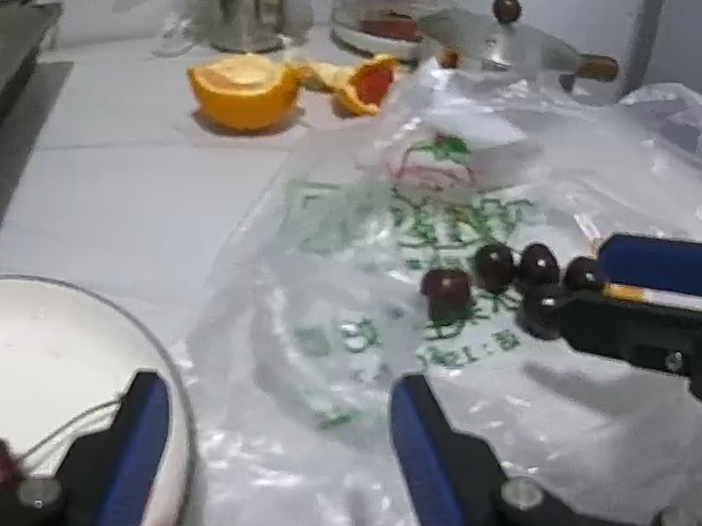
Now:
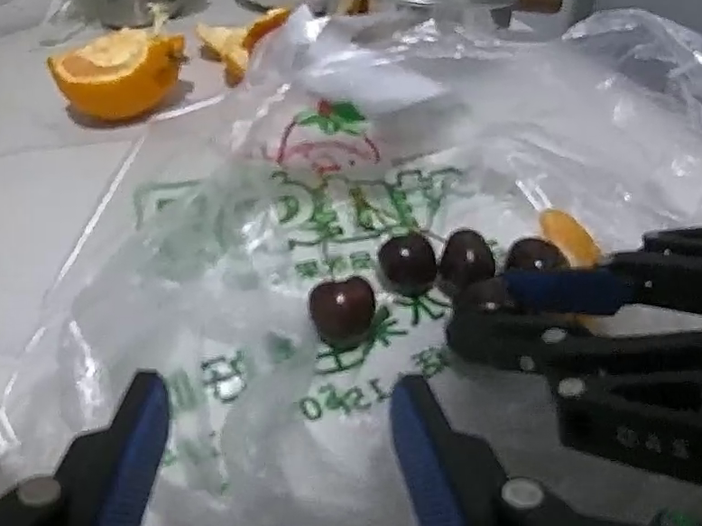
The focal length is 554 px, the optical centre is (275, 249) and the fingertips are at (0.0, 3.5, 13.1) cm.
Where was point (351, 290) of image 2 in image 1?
[454, 277]
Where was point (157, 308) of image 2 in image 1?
[303, 277]
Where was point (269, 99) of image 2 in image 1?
[404, 127]
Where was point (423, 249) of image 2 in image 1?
[506, 255]
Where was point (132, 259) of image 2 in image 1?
[285, 238]
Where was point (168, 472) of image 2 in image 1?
[308, 402]
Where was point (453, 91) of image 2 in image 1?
[533, 138]
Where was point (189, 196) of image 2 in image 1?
[331, 195]
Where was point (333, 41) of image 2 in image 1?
[455, 89]
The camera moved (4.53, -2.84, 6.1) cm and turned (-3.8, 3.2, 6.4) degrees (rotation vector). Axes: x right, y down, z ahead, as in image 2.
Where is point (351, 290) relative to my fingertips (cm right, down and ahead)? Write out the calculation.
In image 1: (454, 277)
Lens distortion: too large to triangulate
Depth by eye ~ 21.1 cm
Right of the camera = (x - centre x) * depth / focal length = (351 - 275) * 21.1 / 554 = 2.9 cm
Down from the camera = (y - centre y) * depth / focal length = (290 - 249) * 21.1 / 554 = 1.6 cm
Offset = (right, down, depth) - fingertips = (2.9, 1.6, 21.1) - (0.0, 3.5, 13.1) = (2.9, -1.9, 8.0) cm
Would closing now pinch that exact spot? no
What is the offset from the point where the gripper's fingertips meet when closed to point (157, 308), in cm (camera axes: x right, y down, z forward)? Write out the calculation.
In image 1: (303, 277)
Lens distortion: small
With the camera's turn undone = (303, 277) rotated by (3.8, -3.2, -6.4) degrees = (273, 239)
Disparity in x = 273 - 157 = 116 px
Pixels from centre = 273 - 275 = -2 px
Depth = (focal length * move right - pixels from centre * move ahead) / disparity = (554 * 4.53 - (-2) * 6.1) / 116 = (2509.62 - (-12.2)) / 116 = 2521.82 / 116 = 21.7 cm
Right of the camera = (x - centre x) * depth / focal length = (157 - 275) * 21.7 / 554 = -4.6 cm
Down from the camera = (y - centre y) * depth / focal length = (308 - 249) * 21.7 / 554 = 2.3 cm
Offset = (right, down, depth) - fingertips = (-4.6, 2.3, 21.7) - (0.0, 3.5, 13.1) = (-4.6, -1.2, 8.6) cm
Would closing now pinch that exact spot? no
